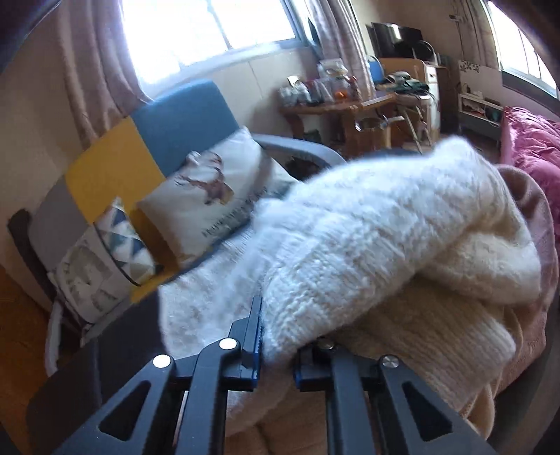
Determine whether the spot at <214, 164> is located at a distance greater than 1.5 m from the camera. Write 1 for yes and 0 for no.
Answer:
0
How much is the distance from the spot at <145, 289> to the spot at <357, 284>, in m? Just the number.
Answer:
0.779
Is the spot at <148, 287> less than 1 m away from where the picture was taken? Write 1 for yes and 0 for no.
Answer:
1
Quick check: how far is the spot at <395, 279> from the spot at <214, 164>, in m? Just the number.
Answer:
0.720
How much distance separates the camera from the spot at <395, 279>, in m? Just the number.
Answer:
0.070
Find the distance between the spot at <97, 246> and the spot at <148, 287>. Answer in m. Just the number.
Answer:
0.250
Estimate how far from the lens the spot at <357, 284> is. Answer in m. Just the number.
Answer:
0.072
